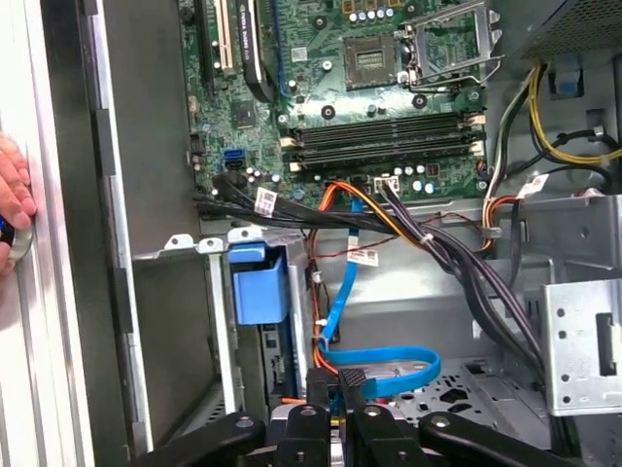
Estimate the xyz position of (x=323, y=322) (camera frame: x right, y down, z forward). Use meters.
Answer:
(0.010, 0.059, 0.271)

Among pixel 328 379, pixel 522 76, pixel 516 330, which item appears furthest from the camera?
pixel 522 76

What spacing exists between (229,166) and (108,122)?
0.146 meters

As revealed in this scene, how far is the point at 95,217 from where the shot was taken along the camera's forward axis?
0.588 feet

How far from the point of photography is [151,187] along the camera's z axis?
239mm

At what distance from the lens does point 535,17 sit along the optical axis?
0.774ft

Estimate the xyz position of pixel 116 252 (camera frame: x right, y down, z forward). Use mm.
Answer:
(-93, 7, 185)

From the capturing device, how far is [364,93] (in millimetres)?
319

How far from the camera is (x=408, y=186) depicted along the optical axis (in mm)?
317

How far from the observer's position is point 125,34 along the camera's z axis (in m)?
0.214

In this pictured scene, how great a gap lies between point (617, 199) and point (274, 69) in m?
0.234

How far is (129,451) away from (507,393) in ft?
0.848

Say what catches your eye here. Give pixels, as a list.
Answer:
- looped blue cable (389, 376)

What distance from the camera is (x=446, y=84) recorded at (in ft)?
1.017

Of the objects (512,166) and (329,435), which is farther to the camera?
(512,166)

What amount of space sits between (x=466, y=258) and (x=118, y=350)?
208mm

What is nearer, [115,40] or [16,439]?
[115,40]

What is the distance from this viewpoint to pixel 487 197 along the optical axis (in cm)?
30.2
